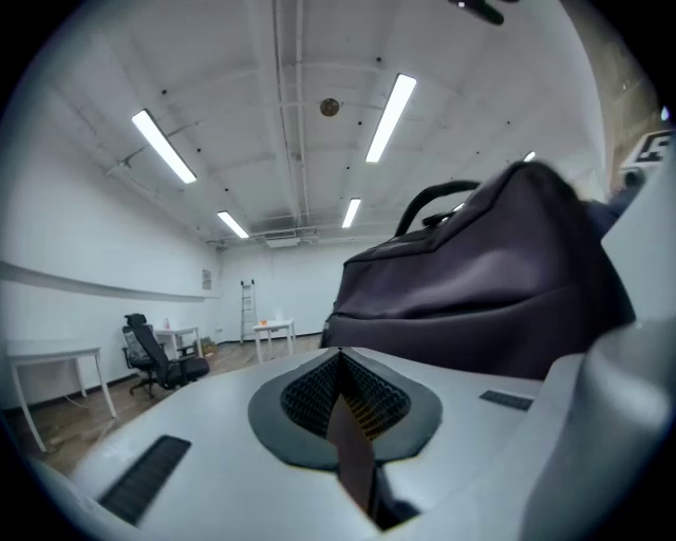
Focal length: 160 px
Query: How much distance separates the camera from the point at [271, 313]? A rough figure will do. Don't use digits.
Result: fourteen feet
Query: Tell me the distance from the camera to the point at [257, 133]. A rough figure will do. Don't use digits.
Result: six feet
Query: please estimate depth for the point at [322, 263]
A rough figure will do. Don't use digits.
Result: sixteen feet
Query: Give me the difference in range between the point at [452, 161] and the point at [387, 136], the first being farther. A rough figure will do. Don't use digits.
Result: four feet
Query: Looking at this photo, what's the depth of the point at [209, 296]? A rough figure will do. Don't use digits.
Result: thirteen feet
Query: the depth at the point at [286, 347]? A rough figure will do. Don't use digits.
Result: twelve feet
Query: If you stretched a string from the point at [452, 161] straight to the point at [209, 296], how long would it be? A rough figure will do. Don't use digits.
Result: twenty-four feet
